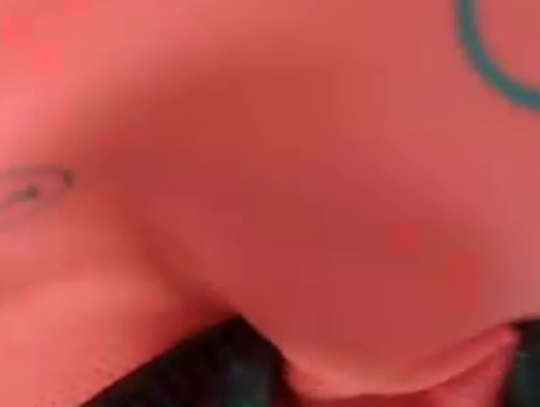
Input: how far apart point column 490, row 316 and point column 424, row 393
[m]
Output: About 0.014 m.
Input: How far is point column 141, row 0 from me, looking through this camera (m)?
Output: Point column 141, row 0 sits about 0.091 m away.
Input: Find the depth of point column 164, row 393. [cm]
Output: The depth is 10.8 cm.
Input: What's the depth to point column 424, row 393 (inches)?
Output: The camera is 4.4 in from point column 424, row 393.
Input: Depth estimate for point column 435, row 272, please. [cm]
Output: Its depth is about 11.0 cm.
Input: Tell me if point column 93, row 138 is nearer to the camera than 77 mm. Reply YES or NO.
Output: NO.
